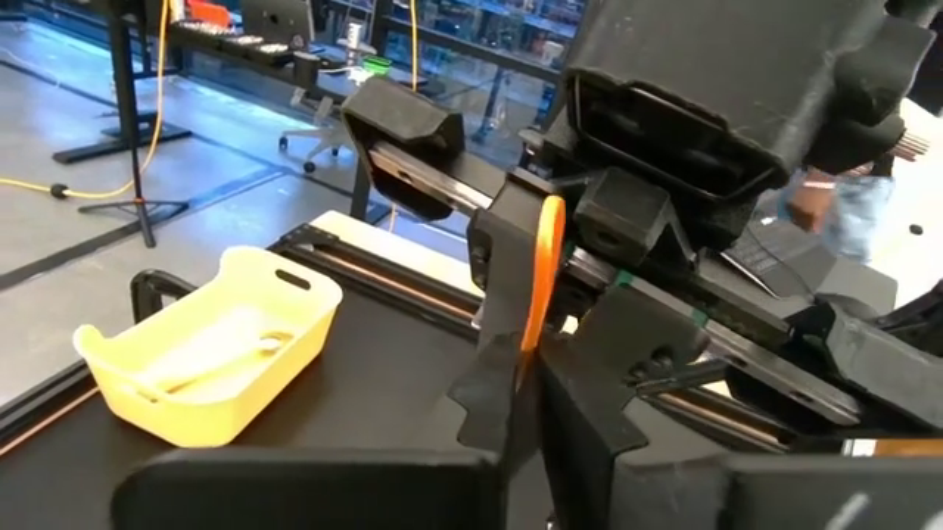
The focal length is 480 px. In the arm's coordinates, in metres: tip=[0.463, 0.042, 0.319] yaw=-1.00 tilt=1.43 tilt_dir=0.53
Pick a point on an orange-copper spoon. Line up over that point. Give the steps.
Orange-copper spoon: pixel (544, 280)
Where the gripper would land: below the image
Offset right in the image ≈ -0.002 m
Offset up in the image ≈ -0.001 m
Image right, in the arm's axes = (cos(yaw), sin(yaw)) = (cos(-1.00), sin(-1.00)) = (0.540, -0.841)
Image up, in the arm's axes = (-sin(yaw), cos(yaw)) = (0.841, 0.540)
Move = offset right · image right + offset up · image up = -0.002 · (0.540, -0.841) + (-0.001) · (0.841, 0.540) = (-0.002, 0.001) m
New position = tip + move = (0.463, 0.042) + (-0.002, 0.001) = (0.461, 0.043) m
Length of the move = √((-0.002)² + 0.001²) = 0.002 m
Lined up before the move (within 0.02 m)? 0.002 < 0.02, so yes
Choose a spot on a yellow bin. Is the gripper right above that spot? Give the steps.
Yellow bin: pixel (208, 370)
Where the gripper would land: below the image
Offset right in the image ≈ -0.193 m
Offset up in the image ≈ 0.268 m
Image right, in the arm's axes = (cos(yaw), sin(yaw)) = (cos(-1.00), sin(-1.00)) = (0.540, -0.841)
Image up, in the arm's axes = (-sin(yaw), cos(yaw)) = (0.841, 0.540)
Move = offset right · image right + offset up · image up = -0.193 · (0.540, -0.841) + 0.268 · (0.841, 0.540) = (0.121, 0.307) m
New position = tip + move = (0.463, 0.042) + (0.121, 0.307) = (0.584, 0.349) m
Length of the move = √(0.121² + 0.307²) = 0.330 m
Lined up (within 0.02 m)? 0.330 ≥ 0.02, so no
